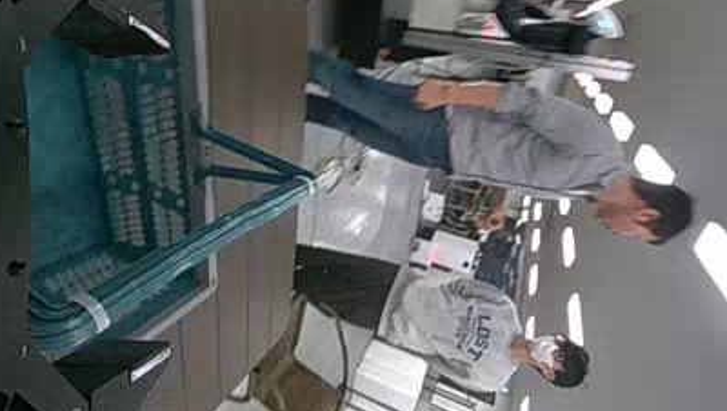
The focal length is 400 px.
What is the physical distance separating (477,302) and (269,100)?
169.3 cm

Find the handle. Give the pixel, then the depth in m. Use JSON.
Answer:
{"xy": [211, 237], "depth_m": 0.210}

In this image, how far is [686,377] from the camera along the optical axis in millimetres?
2784

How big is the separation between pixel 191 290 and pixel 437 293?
1788 mm

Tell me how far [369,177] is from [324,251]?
1.64 metres

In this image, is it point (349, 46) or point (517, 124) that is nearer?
point (517, 124)

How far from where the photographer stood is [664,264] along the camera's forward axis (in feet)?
11.15

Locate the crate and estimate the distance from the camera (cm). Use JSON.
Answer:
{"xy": [82, 164], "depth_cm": 38.8}

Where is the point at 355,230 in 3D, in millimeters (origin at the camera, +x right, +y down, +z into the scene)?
(-78, 232, 3736)

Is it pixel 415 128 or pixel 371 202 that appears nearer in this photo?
pixel 415 128

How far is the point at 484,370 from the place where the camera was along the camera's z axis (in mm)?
1885

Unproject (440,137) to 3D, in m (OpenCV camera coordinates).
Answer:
(0.277, -0.245, 1.418)

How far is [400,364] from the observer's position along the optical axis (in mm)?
5300

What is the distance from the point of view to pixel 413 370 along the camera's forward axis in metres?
5.30

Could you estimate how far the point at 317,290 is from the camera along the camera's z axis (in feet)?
6.91

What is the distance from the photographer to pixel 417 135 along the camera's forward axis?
1.44m

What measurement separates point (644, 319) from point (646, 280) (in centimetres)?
35.3

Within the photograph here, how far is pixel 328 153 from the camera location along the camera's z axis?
2.76m

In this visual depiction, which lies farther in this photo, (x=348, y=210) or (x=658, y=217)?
(x=348, y=210)
